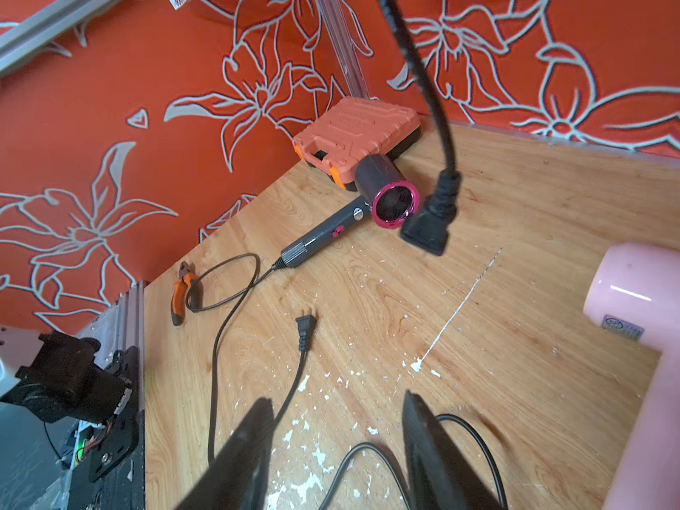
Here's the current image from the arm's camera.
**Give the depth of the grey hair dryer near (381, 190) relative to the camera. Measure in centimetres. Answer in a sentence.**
Relative to the camera, the grey hair dryer near (381, 190) sits at a depth of 40.7 centimeters.

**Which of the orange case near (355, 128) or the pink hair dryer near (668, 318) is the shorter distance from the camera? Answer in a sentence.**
Of the orange case near (355, 128) and the pink hair dryer near (668, 318), nearest the camera position is the pink hair dryer.

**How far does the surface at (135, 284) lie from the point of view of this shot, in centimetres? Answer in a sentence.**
The camera depth at the surface at (135, 284) is 71.1 centimeters.

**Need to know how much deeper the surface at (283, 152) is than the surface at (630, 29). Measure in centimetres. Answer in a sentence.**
Relative to the camera, the surface at (283, 152) is deeper than the surface at (630, 29) by 45.1 centimeters.

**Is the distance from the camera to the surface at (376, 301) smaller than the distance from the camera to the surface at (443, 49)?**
Yes

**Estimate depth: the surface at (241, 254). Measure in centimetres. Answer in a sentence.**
The image puts the surface at (241, 254) at a depth of 59.3 centimeters.

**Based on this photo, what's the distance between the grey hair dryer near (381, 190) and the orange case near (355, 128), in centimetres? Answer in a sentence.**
The 3D distance between the grey hair dryer near (381, 190) and the orange case near (355, 128) comes to 24.6 centimeters.

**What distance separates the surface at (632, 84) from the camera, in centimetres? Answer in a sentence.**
Relative to the camera, the surface at (632, 84) sits at a depth of 33.9 centimeters.

